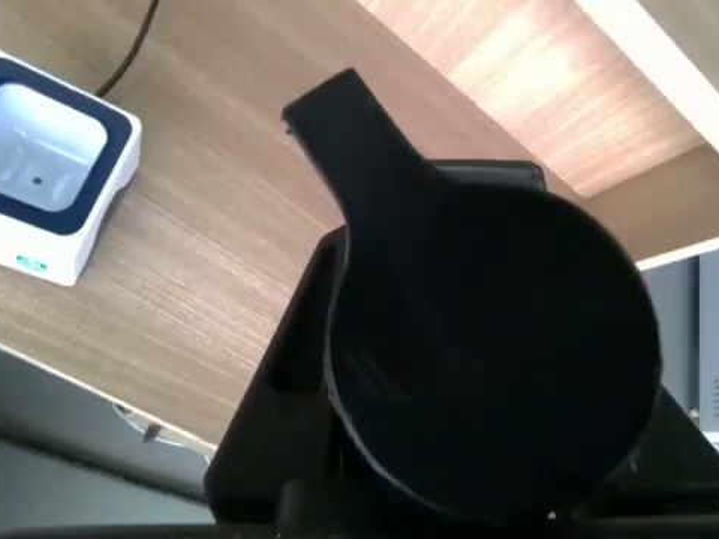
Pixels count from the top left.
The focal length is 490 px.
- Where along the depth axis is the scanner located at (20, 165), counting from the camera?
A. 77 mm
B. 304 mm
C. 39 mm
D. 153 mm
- B
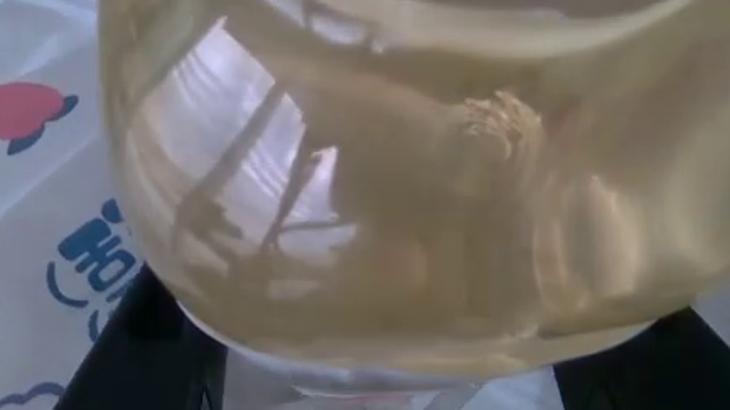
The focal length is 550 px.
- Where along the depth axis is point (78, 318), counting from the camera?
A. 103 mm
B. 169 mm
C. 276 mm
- B
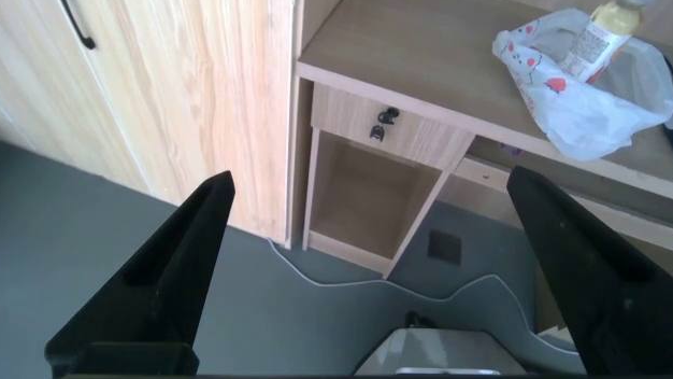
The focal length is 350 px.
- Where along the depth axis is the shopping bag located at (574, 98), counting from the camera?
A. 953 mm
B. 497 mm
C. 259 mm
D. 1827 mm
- B
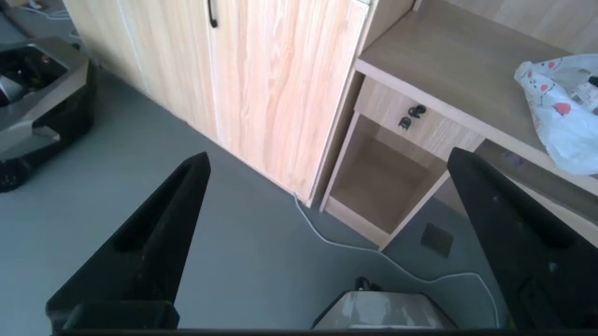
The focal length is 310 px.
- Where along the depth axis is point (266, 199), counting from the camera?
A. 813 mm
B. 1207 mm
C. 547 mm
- B
